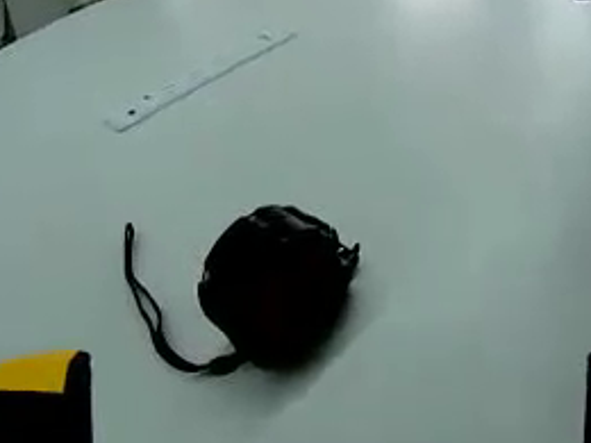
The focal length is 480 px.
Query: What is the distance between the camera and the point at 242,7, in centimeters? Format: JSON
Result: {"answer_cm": 76.6}
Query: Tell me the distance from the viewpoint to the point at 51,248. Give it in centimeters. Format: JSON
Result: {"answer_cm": 39.2}
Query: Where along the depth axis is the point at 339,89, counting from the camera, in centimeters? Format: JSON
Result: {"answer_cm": 51.4}
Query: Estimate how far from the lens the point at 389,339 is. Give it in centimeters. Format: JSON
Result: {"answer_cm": 28.9}
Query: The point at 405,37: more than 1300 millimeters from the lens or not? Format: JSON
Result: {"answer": false}
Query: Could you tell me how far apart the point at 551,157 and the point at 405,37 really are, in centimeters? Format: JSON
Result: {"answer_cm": 29.9}
